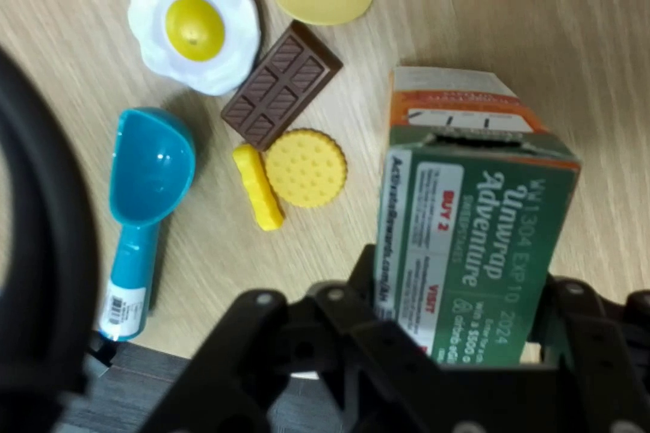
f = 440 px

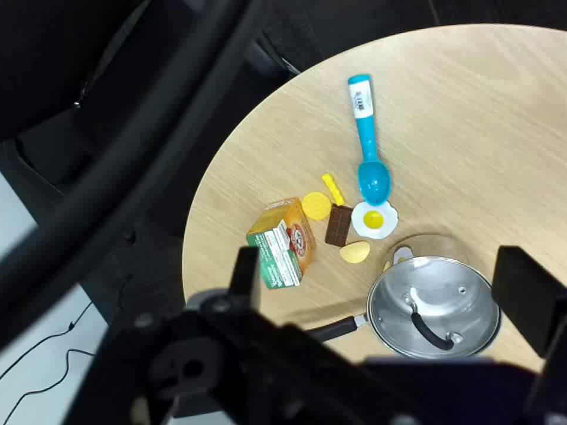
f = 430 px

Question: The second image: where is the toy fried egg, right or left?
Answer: right

